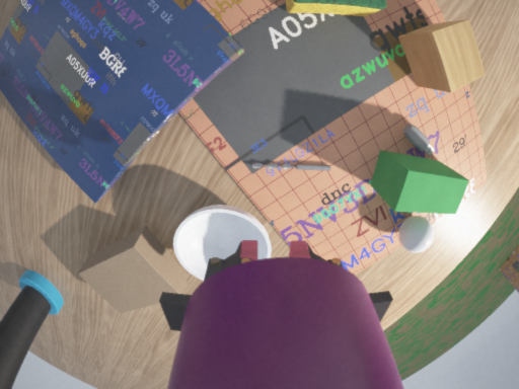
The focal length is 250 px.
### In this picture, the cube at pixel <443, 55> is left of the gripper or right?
right

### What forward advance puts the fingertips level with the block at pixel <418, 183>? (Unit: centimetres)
4.3 cm

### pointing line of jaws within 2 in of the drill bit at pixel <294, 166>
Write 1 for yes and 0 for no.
1

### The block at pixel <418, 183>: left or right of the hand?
right

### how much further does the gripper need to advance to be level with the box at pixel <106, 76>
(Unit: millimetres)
53 mm

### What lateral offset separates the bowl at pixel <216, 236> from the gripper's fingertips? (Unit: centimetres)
left: 5.0 cm

